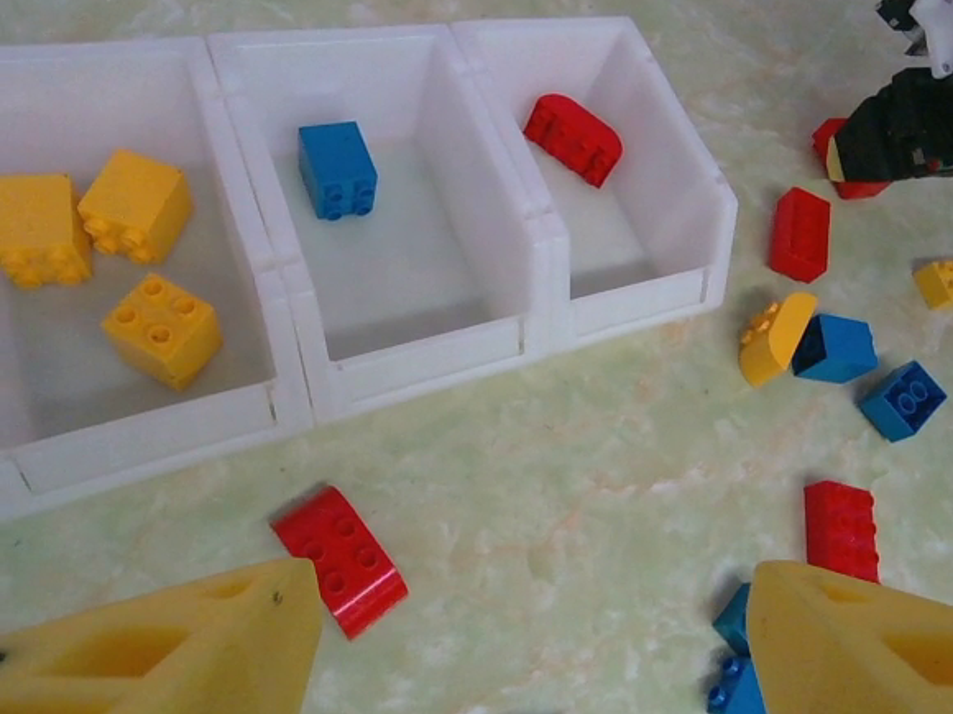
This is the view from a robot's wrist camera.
Toward the orange lego at (45,250), the red lego at (359,580) must move in the image in this vertical direction: up.
Which way the orange lego at (45,250) moves to reach the blue lego at (337,169), left or right in the image: right.
the on-screen vertical direction for getting the red lego at (359,580) to the blue lego at (337,169) is up
Horizontal side of the fingertips where the red lego at (359,580) appears: left
